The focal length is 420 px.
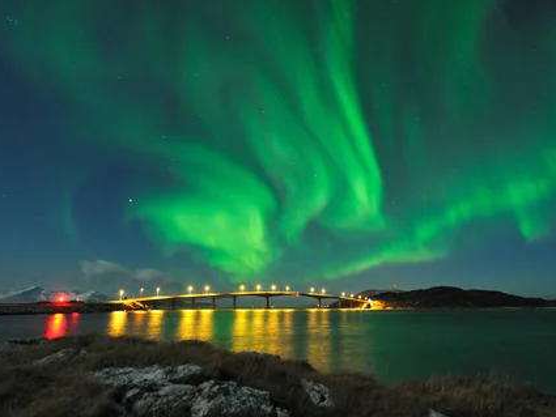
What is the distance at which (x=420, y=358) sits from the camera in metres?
42.4

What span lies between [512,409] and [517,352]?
44.4m

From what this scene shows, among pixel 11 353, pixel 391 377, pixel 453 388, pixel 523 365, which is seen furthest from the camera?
pixel 523 365

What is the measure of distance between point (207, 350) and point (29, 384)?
24.5 feet

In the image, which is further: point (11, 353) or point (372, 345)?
point (372, 345)

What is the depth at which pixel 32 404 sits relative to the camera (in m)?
8.74

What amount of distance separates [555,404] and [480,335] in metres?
70.5

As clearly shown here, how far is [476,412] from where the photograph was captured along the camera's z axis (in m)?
10.9

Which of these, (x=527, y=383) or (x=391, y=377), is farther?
(x=391, y=377)

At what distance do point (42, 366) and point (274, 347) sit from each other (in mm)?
42485

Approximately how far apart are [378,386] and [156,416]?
7.53m

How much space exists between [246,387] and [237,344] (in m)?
49.4

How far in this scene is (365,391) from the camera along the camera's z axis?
12.1m

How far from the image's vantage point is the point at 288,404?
10.4m

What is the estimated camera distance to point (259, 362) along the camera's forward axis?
44.6 feet

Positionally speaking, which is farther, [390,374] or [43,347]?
[390,374]

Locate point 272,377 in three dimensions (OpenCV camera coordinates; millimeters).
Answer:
(-149, 4981, 12051)

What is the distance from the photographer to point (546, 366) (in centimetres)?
3709

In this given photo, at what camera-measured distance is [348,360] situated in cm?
4097

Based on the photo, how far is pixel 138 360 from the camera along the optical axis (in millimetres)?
13945

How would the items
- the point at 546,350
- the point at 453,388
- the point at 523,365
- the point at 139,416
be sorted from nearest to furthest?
the point at 139,416
the point at 453,388
the point at 523,365
the point at 546,350

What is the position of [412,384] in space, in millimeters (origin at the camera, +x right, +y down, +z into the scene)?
(4570, 6027, 13907)

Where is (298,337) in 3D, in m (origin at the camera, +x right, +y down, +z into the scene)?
(3.51, 21.80, 68.70)
